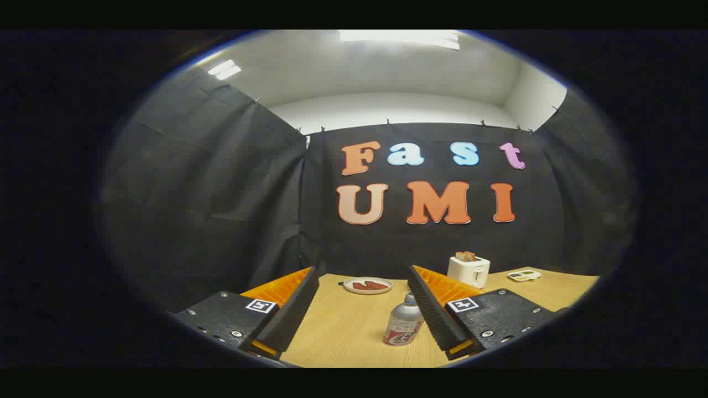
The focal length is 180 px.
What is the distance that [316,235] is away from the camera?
1152mm

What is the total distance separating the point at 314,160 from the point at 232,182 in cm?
64.6

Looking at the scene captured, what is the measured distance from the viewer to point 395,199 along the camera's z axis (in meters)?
1.031

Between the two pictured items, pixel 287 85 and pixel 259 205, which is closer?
pixel 259 205

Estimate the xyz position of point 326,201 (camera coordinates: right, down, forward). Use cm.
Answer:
(-21.0, -3.8, 119.2)

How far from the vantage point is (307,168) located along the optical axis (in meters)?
1.238

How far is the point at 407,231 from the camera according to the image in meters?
0.972

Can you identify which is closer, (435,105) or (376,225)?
(376,225)

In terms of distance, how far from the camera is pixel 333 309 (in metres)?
0.512

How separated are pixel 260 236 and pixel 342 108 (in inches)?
64.40

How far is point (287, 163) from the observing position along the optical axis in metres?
1.090

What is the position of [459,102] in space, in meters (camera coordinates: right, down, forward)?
(1.006, -1.185, 1.295)

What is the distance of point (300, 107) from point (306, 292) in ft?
7.879

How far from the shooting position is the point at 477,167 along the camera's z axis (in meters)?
0.888

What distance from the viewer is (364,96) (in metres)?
1.613

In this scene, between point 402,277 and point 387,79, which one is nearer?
point 402,277

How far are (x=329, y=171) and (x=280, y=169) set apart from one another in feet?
1.143

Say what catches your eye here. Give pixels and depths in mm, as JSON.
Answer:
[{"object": "wooden table", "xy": [343, 332], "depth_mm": 358}, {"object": "bottle", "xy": [404, 323], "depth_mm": 272}]
